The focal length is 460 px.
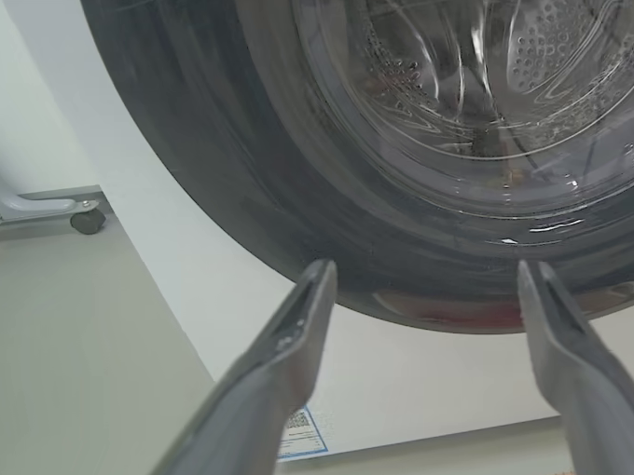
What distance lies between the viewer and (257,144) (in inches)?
12.36

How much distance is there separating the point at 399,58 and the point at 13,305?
0.98 m

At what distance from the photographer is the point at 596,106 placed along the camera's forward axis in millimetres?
324

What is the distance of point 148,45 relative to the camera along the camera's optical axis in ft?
0.92

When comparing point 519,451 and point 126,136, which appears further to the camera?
point 519,451

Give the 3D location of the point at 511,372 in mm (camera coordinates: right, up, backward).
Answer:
(198, -139, -432)

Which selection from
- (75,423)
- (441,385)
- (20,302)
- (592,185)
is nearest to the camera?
(592,185)

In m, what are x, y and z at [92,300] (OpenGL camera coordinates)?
(-0.423, -0.124, -0.982)

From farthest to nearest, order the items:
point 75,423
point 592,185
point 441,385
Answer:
point 75,423, point 441,385, point 592,185

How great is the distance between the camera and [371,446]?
52.9 centimetres

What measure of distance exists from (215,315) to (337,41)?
0.25 meters

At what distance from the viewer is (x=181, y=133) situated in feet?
1.01

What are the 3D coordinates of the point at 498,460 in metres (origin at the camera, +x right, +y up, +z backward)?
(0.218, -0.275, -0.509)

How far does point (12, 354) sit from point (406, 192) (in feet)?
2.75

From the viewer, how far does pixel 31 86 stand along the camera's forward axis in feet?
3.64

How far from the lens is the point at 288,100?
1.006 feet

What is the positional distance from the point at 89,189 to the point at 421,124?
1127mm

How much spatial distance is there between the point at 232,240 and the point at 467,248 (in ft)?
0.59

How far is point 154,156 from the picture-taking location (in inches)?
13.09

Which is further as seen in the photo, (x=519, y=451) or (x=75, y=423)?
(x=75, y=423)

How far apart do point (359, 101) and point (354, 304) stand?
155 millimetres

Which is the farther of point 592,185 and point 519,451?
point 519,451

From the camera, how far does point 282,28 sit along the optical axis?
286 millimetres
